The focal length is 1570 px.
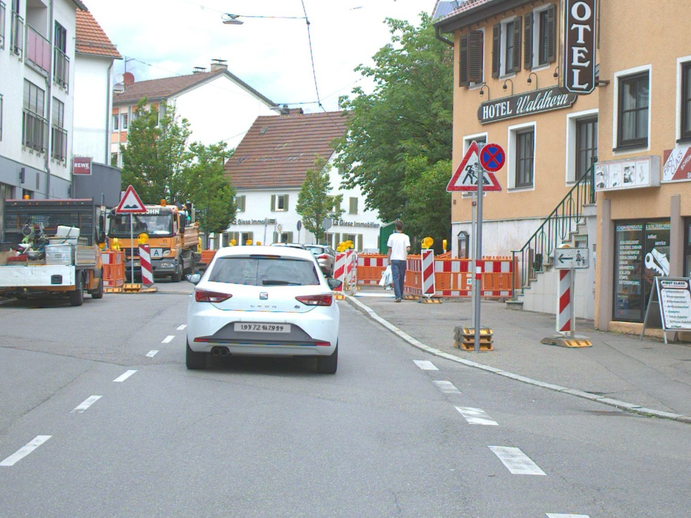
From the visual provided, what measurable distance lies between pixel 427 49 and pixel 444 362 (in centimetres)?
3358

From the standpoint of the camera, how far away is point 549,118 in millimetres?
37015

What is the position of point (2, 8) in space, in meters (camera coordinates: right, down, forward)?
(-10.04, -7.30, 46.07)

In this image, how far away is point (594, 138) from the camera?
35.3 meters

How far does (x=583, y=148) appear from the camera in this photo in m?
35.4

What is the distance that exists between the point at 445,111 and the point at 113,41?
30411 millimetres

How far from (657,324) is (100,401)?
12345 mm

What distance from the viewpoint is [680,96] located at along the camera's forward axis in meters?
25.6

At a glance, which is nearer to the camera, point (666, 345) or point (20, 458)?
point (20, 458)

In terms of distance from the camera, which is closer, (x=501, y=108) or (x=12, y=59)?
(x=501, y=108)

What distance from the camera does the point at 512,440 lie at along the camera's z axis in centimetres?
1250

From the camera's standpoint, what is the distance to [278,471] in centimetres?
1028

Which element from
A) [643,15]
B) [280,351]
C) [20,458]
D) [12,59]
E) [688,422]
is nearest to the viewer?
[20,458]

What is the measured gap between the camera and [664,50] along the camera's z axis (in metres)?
26.2

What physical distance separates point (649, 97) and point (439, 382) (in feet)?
35.0

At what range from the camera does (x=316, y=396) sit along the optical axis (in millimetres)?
15802

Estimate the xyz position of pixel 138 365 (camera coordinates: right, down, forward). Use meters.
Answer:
(-2.48, 1.26, 18.84)

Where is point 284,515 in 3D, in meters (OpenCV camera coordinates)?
(-0.33, 1.40, 8.65)

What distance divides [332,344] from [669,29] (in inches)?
454

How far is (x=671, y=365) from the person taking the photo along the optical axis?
21197 mm

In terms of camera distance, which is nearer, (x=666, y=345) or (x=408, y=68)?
(x=666, y=345)

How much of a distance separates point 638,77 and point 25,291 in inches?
524

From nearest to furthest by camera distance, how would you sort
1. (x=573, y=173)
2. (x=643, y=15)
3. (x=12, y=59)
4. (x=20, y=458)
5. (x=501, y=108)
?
(x=20, y=458) → (x=643, y=15) → (x=573, y=173) → (x=501, y=108) → (x=12, y=59)
